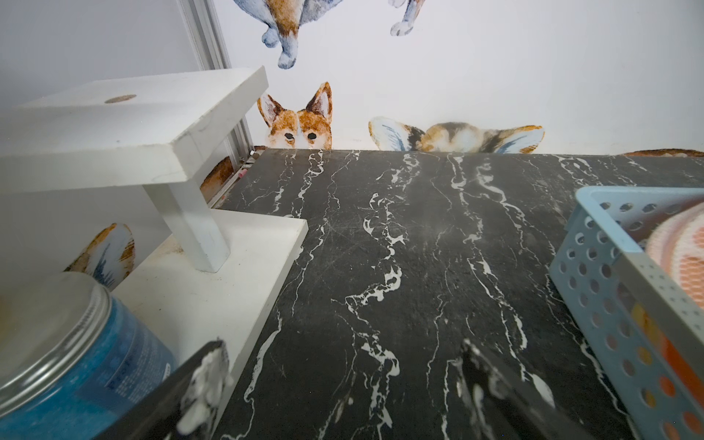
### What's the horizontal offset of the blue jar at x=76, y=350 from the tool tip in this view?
From here, 116 millimeters to the left.

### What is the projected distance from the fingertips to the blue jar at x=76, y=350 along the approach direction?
About 8 millimeters.

